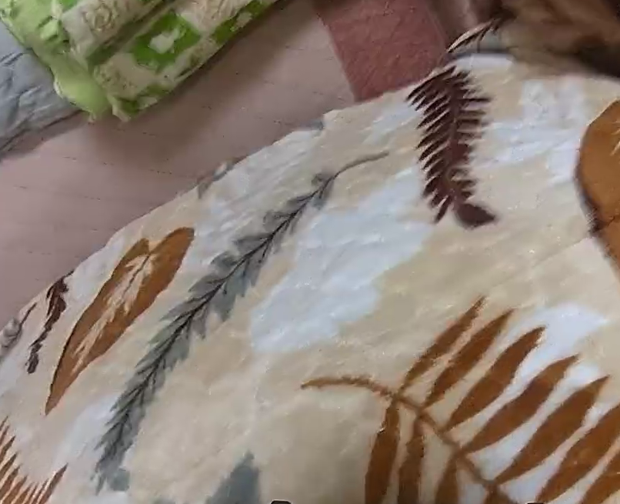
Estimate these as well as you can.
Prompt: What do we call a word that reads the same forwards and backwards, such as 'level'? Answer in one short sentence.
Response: It is called a palindrome.

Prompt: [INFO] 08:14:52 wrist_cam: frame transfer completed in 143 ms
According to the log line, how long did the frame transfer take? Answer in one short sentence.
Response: The frame transfer took 143 ms.

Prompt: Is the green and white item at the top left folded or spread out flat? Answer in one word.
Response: Folded

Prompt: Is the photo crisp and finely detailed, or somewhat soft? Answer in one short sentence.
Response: The photo looks somewhat soft, with fine detail smeared.

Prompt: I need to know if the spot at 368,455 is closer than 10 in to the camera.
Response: Yep.

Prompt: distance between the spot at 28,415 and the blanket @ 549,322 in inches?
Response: 15.0 in.

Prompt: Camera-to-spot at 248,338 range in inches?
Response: 9.8 in.

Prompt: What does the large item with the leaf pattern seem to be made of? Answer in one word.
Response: Fabric

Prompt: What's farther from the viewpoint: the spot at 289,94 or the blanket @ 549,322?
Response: The spot at 289,94.

